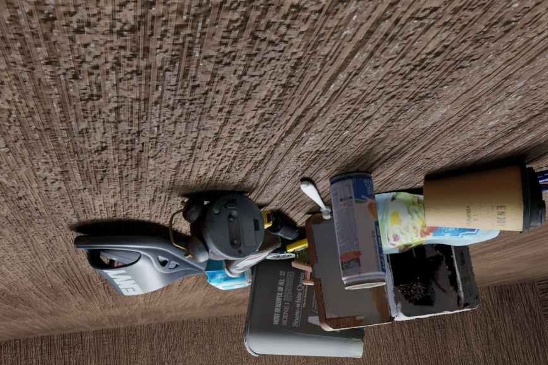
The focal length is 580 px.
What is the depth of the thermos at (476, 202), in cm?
74.8
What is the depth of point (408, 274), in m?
0.86
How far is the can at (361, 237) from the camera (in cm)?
70.1
